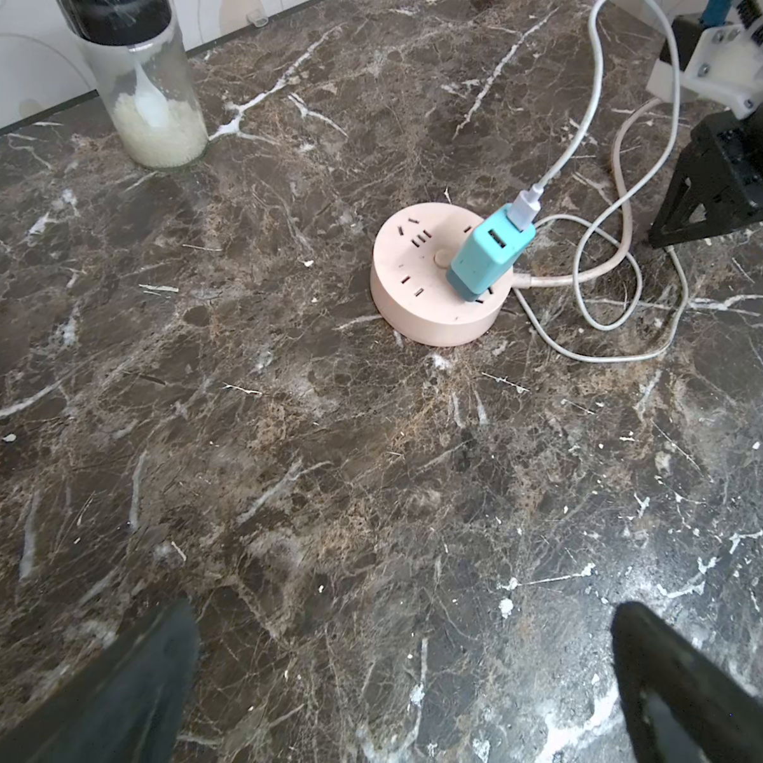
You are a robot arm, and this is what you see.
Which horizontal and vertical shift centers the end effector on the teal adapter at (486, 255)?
right 4.9 cm; up 3.6 cm
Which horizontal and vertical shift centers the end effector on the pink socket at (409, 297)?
right 0.6 cm; up 0.5 cm
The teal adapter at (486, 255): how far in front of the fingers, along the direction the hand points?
18.9 cm
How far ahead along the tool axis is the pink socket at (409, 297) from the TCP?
21.6 cm
